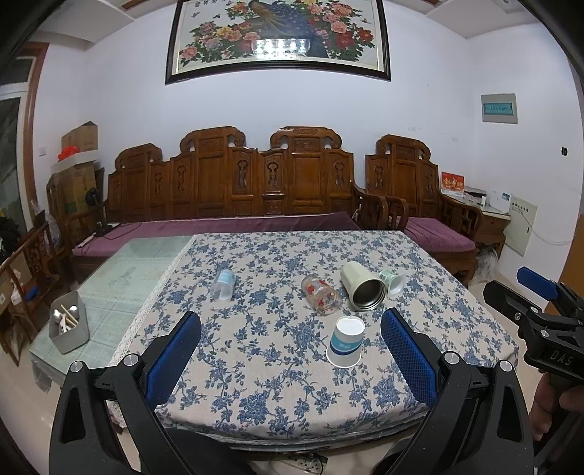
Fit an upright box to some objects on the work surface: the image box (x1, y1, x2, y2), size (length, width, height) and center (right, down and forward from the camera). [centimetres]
- white paper cup: [326, 316, 365, 368], [5.8, 5.8, 8.5], [10.3, 19.5, 36.9] cm

